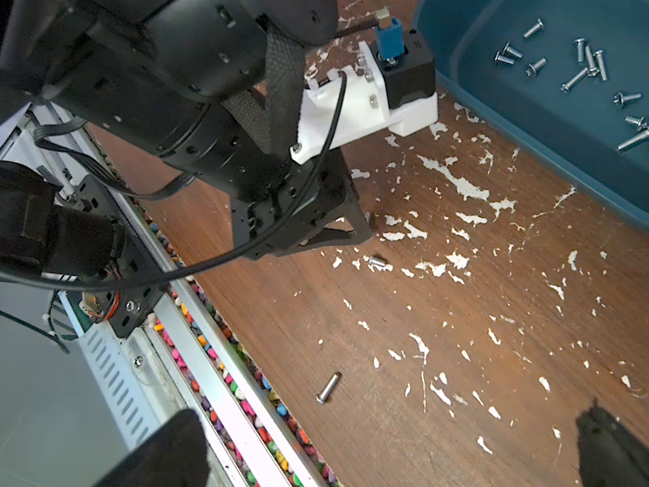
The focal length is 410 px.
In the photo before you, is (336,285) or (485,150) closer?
(485,150)

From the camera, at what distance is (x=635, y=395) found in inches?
9.02

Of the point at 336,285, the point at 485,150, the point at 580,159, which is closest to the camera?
the point at 580,159

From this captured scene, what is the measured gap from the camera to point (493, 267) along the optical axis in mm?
283

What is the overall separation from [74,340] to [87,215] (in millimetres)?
130

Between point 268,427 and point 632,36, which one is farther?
point 268,427

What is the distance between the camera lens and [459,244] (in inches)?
11.76

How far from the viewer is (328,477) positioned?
12.85 inches

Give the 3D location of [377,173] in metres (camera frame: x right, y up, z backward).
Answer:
(0.048, 0.057, -0.344)

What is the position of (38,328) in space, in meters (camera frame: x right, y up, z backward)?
(-0.315, -0.085, -0.527)

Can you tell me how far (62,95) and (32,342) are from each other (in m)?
0.449

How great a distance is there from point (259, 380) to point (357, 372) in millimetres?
96

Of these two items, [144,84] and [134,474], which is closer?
[134,474]

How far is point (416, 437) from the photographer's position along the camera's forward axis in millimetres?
294

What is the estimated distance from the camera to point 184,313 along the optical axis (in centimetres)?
42.8

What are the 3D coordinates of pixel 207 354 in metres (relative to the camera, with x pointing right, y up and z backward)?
(-0.102, -0.092, -0.405)

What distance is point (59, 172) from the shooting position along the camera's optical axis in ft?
1.836

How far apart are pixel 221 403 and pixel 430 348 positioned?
0.193 metres

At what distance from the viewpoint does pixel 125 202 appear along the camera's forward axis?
49.1 cm

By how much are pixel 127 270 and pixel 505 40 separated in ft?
1.367

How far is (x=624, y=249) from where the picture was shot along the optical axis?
242mm

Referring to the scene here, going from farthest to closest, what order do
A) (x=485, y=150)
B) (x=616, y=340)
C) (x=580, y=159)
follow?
(x=485, y=150)
(x=580, y=159)
(x=616, y=340)

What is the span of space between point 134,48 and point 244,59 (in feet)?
0.115
